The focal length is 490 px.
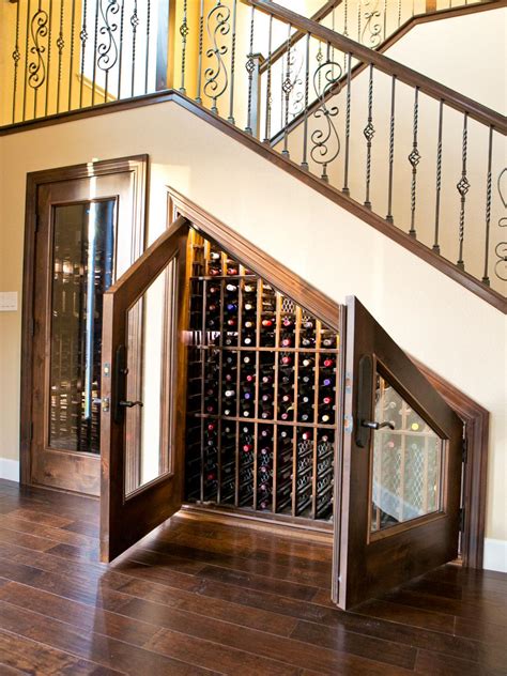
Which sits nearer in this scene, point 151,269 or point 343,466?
point 343,466

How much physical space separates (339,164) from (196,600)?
10.6 ft

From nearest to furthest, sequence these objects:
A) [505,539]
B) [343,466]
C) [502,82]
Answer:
[343,466]
[505,539]
[502,82]

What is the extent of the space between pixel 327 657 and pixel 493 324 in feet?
5.49

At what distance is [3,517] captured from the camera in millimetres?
2975

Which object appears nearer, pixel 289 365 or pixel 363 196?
pixel 289 365

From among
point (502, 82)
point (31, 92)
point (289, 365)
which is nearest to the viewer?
point (289, 365)

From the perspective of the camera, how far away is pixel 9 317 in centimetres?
372

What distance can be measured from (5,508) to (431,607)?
2536 mm

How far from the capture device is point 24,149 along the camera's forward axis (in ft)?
12.1

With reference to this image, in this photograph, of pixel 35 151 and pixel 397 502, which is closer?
pixel 397 502

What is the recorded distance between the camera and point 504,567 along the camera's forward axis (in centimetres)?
245

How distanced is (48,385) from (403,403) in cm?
250

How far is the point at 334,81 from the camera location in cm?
280

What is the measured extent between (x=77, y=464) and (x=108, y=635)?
174 centimetres

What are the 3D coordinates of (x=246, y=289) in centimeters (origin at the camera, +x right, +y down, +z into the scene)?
(-4, -30, 304)

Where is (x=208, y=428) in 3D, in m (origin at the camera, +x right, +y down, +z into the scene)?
(-0.29, 0.57, 3.12)

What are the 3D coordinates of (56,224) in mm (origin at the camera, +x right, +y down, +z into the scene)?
(-1430, -825, 3564)

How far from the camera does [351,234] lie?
2682mm

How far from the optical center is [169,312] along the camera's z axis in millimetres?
2934

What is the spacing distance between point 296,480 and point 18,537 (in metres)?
1.59

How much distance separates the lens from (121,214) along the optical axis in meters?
3.28

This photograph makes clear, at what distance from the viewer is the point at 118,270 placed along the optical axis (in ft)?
10.8
